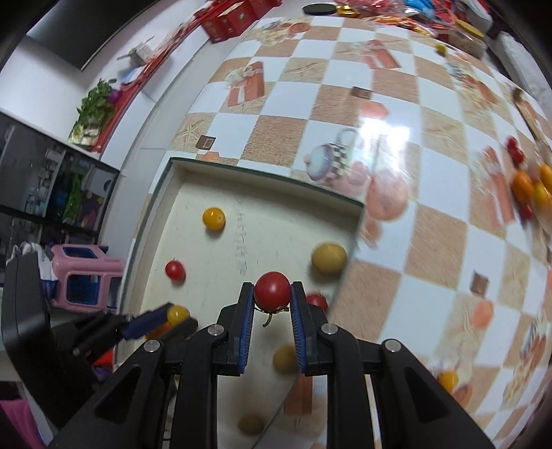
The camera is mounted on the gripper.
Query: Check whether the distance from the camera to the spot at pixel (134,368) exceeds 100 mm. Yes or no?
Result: No.
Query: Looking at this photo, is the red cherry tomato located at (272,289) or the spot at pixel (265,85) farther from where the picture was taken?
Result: spot at pixel (265,85)
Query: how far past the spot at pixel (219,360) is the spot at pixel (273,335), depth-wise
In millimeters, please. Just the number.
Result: 115
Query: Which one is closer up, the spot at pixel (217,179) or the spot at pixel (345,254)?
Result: spot at pixel (345,254)
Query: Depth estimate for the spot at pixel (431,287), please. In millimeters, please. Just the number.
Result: 144
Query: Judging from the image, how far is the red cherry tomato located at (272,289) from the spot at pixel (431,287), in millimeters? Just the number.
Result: 148
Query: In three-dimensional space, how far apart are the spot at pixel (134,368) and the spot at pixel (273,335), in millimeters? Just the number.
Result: 144
